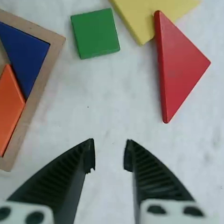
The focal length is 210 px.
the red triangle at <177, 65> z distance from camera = 18 cm
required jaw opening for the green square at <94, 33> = 4 cm
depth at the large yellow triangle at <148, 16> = 18 cm
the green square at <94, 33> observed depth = 18 cm
